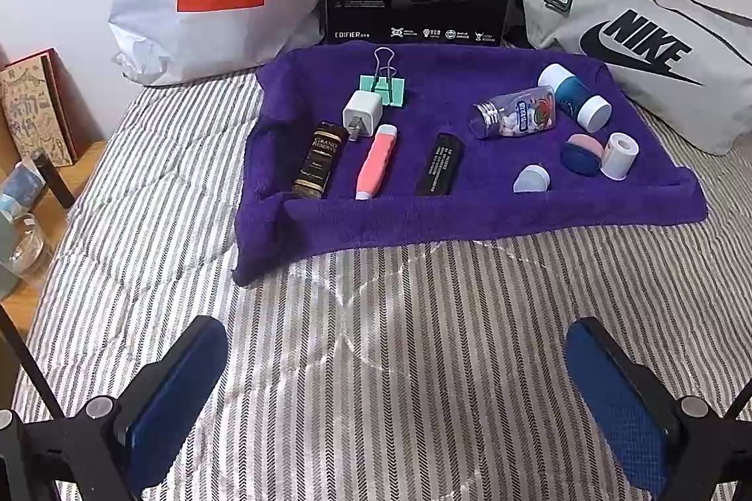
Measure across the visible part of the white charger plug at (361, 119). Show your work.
Physical size ≈ 4.0 cm
Edge pixels: (360, 136), (364, 90)
Size in pixels = √((364 − 360)² + (136 − 90)²) = 46 px
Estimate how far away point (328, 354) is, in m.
0.223
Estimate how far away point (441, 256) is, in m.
0.271
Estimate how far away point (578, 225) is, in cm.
28.7
